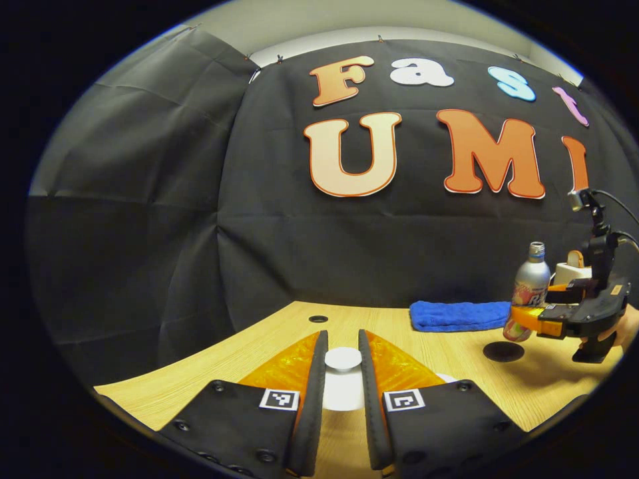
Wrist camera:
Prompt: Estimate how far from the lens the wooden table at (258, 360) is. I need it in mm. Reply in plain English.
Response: About 333 mm.

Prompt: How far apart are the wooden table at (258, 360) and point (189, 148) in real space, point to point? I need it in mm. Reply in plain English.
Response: Straight line: 674 mm.

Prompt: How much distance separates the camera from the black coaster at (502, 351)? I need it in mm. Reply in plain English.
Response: 244 mm from the camera.

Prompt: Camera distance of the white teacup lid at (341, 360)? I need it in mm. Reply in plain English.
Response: About 99 mm from the camera.

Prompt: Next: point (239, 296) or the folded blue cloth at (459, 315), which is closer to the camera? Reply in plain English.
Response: The folded blue cloth at (459, 315) sits closer.

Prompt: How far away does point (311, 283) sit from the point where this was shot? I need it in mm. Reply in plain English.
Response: I'd say 720 mm.

